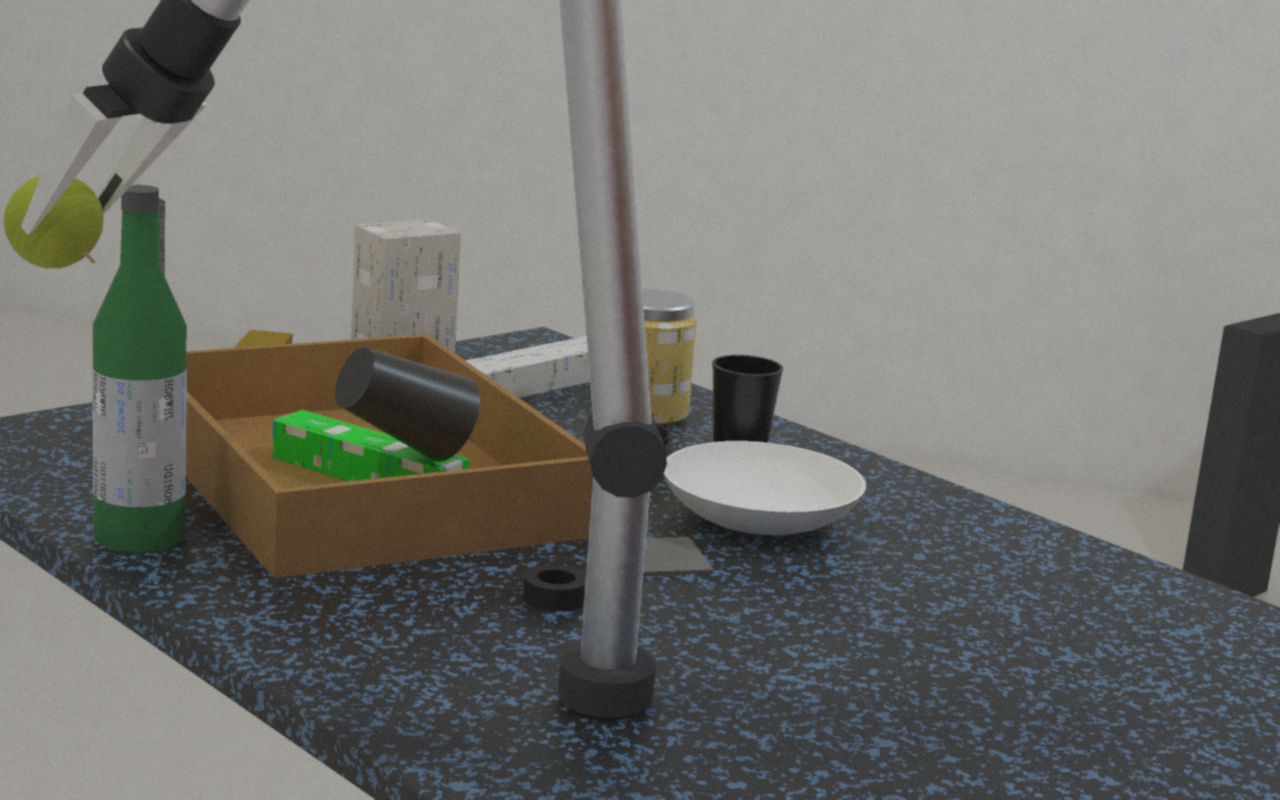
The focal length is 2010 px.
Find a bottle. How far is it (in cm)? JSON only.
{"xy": [139, 393], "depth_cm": 164.1}
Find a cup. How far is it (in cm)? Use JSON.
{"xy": [409, 401], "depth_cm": 176.3}
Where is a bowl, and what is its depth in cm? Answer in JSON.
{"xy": [763, 486], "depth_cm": 192.6}
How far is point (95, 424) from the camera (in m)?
1.666
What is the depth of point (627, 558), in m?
1.428
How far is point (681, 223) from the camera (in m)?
4.872
